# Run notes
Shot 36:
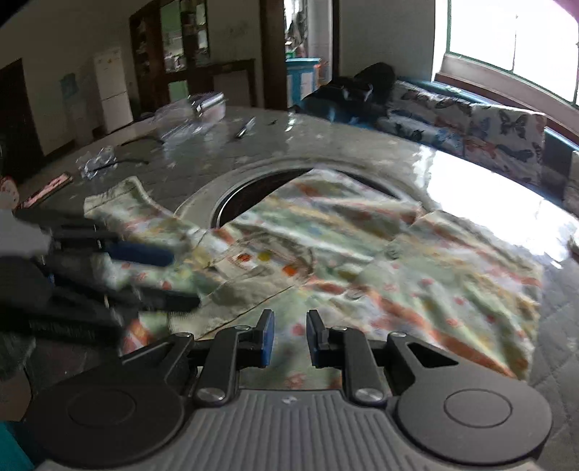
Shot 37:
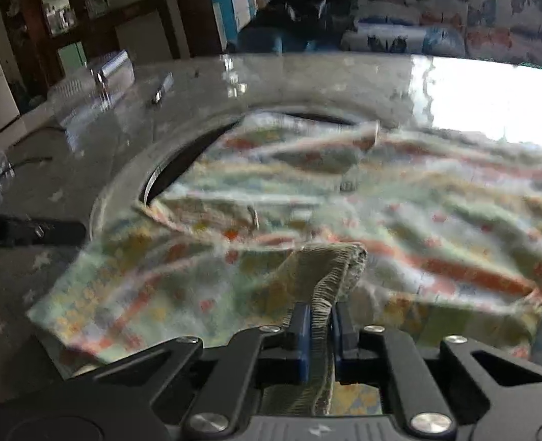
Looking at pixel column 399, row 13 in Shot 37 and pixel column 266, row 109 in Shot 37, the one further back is pixel column 399, row 13 in Shot 37.
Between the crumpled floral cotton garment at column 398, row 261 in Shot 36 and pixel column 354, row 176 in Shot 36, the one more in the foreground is the crumpled floral cotton garment at column 398, row 261 in Shot 36.
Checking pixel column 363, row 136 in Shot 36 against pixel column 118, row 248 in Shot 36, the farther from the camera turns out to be pixel column 363, row 136 in Shot 36.
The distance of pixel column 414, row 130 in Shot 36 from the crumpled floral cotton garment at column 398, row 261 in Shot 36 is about 159.2 cm.
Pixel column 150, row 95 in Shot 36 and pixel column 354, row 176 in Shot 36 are 475.2 cm apart.
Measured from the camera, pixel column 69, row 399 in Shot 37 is 5.8 cm away.
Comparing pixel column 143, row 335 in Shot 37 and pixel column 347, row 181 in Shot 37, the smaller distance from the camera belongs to pixel column 143, row 335 in Shot 37.
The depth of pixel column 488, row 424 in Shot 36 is 3.7 cm.
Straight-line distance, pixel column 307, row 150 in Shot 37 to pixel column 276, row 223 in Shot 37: 9.9 cm.
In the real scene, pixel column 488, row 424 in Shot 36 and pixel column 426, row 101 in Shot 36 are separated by 197.8 cm, point to point.
